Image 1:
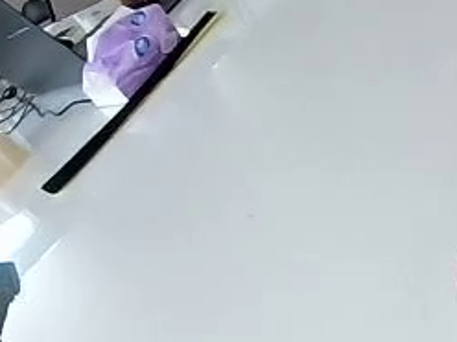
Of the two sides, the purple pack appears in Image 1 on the left.
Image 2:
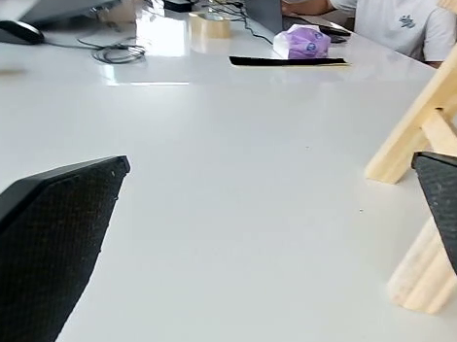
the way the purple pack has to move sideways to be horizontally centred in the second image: left.
